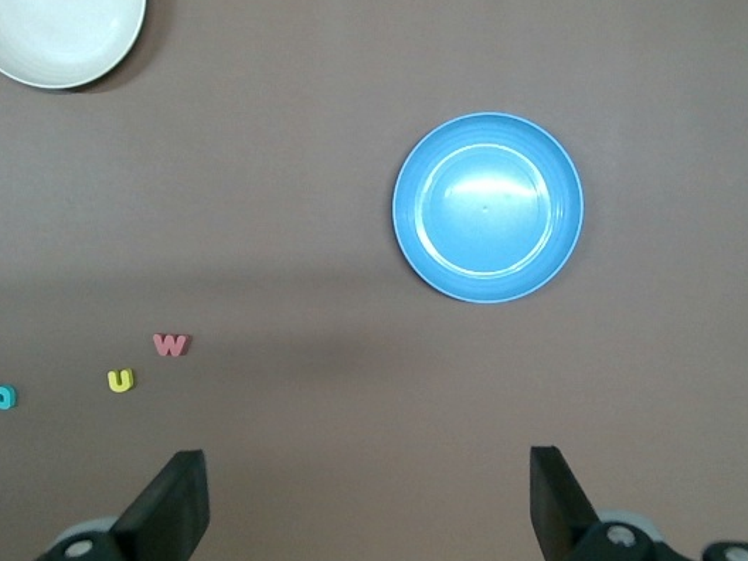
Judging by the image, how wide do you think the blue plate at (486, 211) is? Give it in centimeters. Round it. 20 cm.
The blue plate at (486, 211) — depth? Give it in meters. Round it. 0.58 m.
